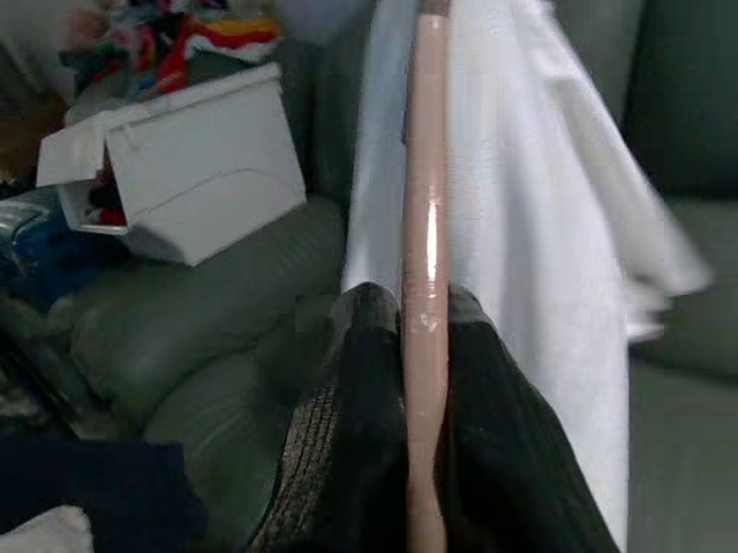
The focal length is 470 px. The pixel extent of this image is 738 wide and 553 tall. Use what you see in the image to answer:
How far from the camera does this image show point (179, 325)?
2.638 feet

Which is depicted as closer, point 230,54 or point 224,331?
point 224,331

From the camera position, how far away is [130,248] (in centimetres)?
97.4

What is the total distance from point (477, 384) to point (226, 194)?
88.8 cm

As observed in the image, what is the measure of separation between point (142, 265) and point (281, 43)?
62.9cm

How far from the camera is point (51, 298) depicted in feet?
3.099

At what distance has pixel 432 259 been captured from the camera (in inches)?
2.76

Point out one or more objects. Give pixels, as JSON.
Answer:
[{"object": "white storage bin", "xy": [196, 173]}]

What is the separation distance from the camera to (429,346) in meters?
0.064

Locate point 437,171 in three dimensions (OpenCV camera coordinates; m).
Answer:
(0.011, -0.016, 0.076)

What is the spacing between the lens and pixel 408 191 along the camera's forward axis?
2.97 inches

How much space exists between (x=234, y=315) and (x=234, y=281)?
62 mm

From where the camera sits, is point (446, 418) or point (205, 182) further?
point (205, 182)

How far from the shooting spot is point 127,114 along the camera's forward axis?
750 mm

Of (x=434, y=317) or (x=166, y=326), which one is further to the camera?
(x=166, y=326)

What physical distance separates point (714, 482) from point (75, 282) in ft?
3.657

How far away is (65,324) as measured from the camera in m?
0.897

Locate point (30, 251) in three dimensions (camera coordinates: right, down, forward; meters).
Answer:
(-0.685, -0.038, 0.928)
